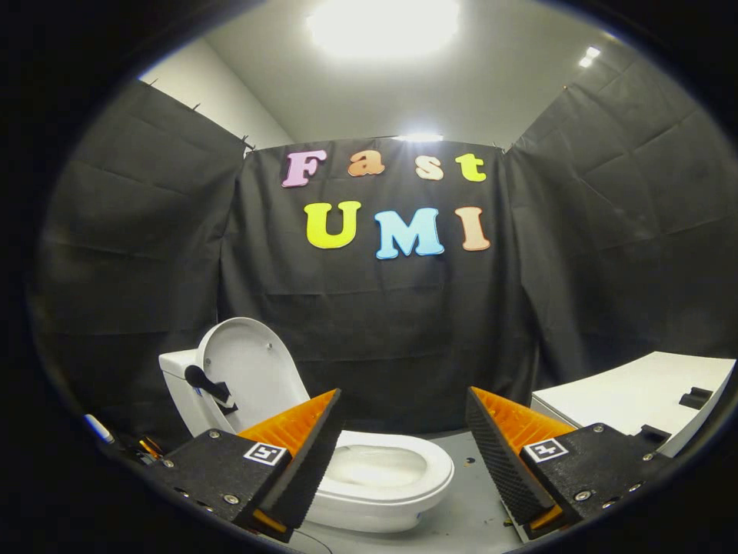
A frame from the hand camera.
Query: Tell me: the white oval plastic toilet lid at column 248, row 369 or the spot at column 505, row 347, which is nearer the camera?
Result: The white oval plastic toilet lid at column 248, row 369.
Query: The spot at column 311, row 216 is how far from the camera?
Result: 1.46 m.
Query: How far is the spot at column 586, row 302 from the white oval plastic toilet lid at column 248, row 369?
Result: 1.15 m.
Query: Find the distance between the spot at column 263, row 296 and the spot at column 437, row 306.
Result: 0.93 m.
